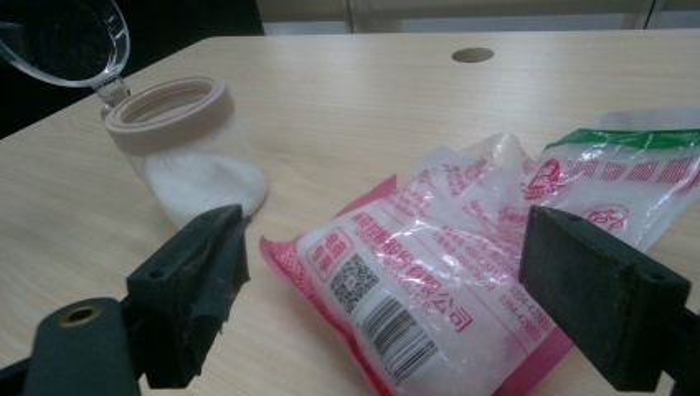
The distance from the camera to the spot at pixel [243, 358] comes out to 188 mm.
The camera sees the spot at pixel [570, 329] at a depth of 76 mm.
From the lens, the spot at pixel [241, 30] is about 1385 mm away.
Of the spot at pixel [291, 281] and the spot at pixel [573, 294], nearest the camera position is the spot at pixel [573, 294].
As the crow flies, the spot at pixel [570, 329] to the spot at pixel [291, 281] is 144 mm.
